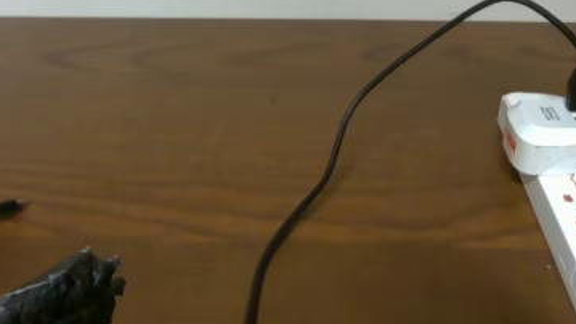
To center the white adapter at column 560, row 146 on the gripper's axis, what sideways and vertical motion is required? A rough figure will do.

Right by 13 centimeters; down by 9 centimeters

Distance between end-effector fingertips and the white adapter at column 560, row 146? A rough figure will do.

Around 26 centimeters

